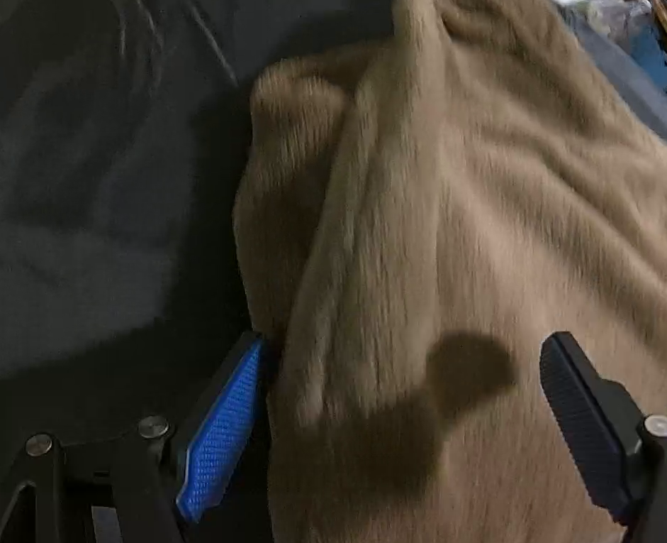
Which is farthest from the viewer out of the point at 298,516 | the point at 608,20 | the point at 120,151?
the point at 608,20

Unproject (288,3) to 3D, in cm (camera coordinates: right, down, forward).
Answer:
(-2.7, -13.1, 18.7)

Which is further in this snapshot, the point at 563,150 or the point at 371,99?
the point at 563,150

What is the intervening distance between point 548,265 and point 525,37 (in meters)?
0.12

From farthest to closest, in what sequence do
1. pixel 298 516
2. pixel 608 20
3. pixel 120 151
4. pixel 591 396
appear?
1. pixel 608 20
2. pixel 120 151
3. pixel 298 516
4. pixel 591 396

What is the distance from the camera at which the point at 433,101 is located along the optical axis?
0.14m

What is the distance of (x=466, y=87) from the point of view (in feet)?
0.56

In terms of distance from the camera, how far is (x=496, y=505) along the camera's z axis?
0.12 meters

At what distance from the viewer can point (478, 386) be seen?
128 millimetres

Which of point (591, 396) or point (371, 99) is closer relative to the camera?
point (591, 396)

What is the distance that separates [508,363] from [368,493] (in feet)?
0.20

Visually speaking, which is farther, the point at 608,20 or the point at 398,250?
the point at 608,20

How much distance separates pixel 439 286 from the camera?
133 millimetres

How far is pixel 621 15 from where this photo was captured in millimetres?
1152

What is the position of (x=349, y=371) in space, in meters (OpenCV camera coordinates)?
(0.004, 0.027, 0.114)

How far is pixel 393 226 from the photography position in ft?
0.40

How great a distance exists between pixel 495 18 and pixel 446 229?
0.12 meters

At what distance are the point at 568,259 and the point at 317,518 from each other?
132 mm

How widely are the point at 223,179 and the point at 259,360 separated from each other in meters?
0.07

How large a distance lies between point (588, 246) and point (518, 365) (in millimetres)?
67

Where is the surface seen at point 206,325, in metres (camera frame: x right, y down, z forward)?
(-0.043, 0.019, 0.141)

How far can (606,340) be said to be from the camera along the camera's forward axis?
0.487 feet

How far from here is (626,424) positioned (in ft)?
0.23
